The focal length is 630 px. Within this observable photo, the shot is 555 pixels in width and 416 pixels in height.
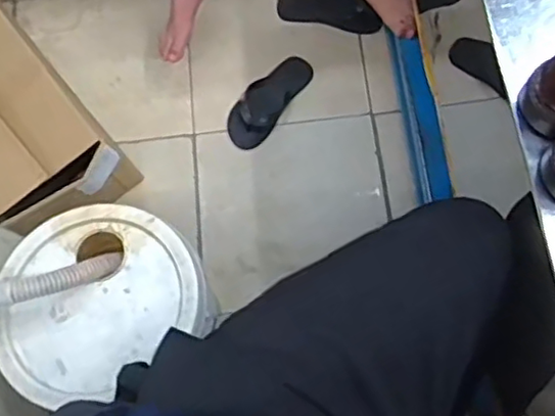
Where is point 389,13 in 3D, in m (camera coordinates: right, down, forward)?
(0.222, -0.382, 1.206)

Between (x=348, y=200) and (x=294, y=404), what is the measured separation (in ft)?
2.769

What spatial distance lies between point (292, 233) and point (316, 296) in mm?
740

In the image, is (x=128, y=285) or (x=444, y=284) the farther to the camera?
(x=128, y=285)

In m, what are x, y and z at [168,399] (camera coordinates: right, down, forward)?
(-0.080, 0.144, 0.506)

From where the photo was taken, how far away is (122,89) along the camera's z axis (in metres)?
1.445

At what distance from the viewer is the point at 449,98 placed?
1297 mm

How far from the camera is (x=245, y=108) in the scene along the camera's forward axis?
134.9cm

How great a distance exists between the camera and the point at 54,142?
47.29 inches

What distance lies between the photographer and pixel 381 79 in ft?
4.610

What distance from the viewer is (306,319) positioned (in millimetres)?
575

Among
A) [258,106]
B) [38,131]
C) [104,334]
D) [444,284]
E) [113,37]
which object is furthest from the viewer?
[113,37]

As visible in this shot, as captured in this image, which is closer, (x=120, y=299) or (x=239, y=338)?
(x=239, y=338)

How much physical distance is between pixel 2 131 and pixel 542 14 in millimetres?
973

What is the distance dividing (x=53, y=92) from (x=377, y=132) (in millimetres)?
659

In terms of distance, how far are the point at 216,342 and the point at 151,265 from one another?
486 mm

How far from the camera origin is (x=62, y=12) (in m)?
1.525

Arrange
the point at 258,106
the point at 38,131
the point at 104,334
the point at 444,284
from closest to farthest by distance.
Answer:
the point at 444,284 < the point at 104,334 < the point at 38,131 < the point at 258,106

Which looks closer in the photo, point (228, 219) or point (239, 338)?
point (239, 338)

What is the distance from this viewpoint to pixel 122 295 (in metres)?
0.989

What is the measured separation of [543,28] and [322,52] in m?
0.898

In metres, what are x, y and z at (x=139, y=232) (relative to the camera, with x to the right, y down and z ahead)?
(-0.208, 0.036, 1.013)

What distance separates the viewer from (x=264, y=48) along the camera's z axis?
1528 millimetres
